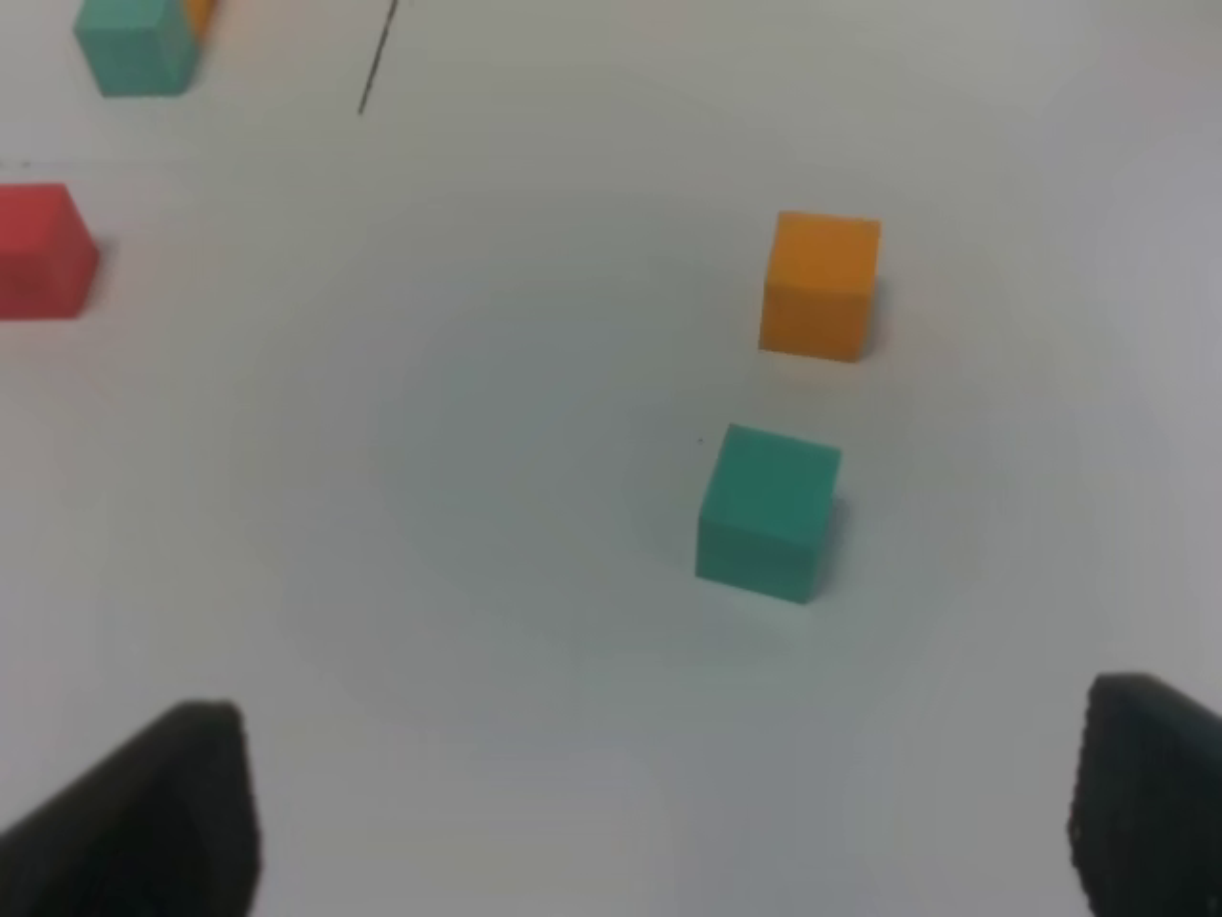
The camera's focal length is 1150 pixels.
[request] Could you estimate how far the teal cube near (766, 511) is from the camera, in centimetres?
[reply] 37.8
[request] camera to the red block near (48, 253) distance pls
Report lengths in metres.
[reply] 0.470
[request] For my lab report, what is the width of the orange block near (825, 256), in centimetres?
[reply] 4.0
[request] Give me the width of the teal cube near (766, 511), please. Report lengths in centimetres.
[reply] 4.0
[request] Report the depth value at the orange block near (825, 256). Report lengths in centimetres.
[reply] 44.6
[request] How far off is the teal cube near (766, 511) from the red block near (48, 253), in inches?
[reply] 12.2
